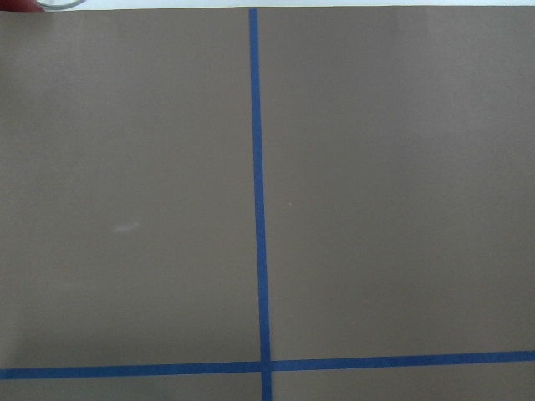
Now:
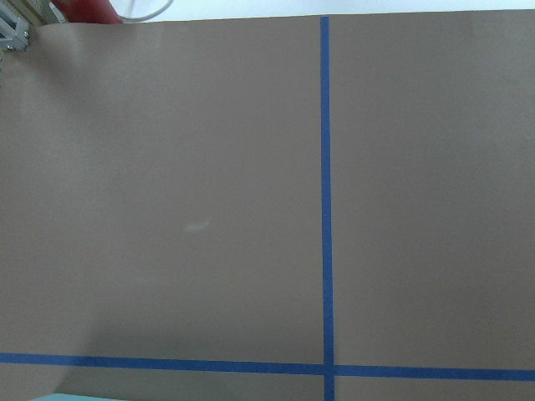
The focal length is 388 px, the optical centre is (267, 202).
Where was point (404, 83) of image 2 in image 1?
[333, 78]
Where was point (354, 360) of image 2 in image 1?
[290, 354]
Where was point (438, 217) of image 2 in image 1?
[368, 209]
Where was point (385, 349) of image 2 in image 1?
[320, 341]
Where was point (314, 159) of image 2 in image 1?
[247, 154]
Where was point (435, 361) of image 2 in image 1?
[367, 349]
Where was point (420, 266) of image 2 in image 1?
[352, 257]
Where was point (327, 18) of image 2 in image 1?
[255, 11]
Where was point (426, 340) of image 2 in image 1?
[359, 330]
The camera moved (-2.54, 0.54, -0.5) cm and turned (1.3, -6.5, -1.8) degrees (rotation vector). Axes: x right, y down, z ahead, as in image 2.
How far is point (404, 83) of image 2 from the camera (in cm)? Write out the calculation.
In image 1: (333, 78)
Lens distortion: small
With the camera's turn undone = (333, 78) rotated by (-1.3, 6.5, 1.8) degrees = (383, 87)
Disparity in x = 383 − 404 = -21 px
Pixels from centre = 383 − 267 = 116 px
Depth = (focal length × move right − pixels from centre × move ahead) ÷ disparity = (388 × (-2.54) − 116 × (-0.5)) ÷ (-21) = (-985.52 − (-58)) ÷ (-21) = -927.52 ÷ (-21) = 44.2 cm
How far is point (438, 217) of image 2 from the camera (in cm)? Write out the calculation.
In image 1: (368, 209)
Lens distortion: small
With the camera's turn undone = (368, 209) rotated by (-1.3, 6.5, 1.8) degrees = (416, 222)
Disparity in x = 416 − 438 = -22 px
Pixels from centre = 416 − 267 = 149 px
Depth = (focal length × move right − pixels from centre × move ahead) ÷ disparity = (388 × (-2.54) − 149 × (-0.5)) ÷ (-22) = (-985.52 − (-74.5)) ÷ (-22) = -911.02 ÷ (-22) = 41.4 cm
